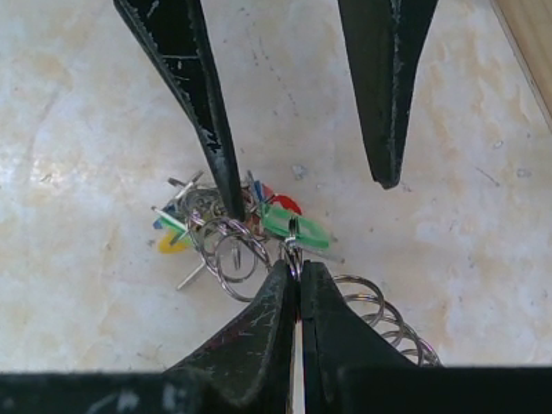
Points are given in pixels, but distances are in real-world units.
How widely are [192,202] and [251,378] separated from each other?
22.7 centimetres

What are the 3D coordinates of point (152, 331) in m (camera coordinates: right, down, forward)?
(-0.065, 0.067, 0.294)

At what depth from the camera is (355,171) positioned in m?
0.314

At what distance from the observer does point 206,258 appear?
0.961 feet

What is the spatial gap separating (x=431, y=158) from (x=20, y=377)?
31.0 cm

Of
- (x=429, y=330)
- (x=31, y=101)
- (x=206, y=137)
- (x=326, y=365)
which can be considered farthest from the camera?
(x=429, y=330)

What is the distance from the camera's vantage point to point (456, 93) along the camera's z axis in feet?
1.068

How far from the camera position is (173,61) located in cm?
12.1

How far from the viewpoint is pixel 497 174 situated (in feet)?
1.080

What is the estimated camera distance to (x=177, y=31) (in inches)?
4.61

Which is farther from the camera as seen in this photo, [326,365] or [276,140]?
[276,140]

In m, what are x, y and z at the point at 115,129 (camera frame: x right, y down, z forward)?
(-0.085, -0.041, 0.294)

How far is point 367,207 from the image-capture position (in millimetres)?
314

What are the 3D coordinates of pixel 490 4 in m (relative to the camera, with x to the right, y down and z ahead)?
(0.136, -0.128, 0.330)

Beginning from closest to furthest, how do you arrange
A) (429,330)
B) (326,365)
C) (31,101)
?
(326,365)
(31,101)
(429,330)

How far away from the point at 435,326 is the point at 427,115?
0.128 meters

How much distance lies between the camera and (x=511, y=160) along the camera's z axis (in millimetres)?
331

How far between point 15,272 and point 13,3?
0.138m

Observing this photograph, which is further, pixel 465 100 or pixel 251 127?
pixel 465 100

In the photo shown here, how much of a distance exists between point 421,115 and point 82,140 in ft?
0.633

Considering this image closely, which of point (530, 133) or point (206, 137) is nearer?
point (206, 137)

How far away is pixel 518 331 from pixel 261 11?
249 mm

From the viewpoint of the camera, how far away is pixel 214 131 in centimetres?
13.4
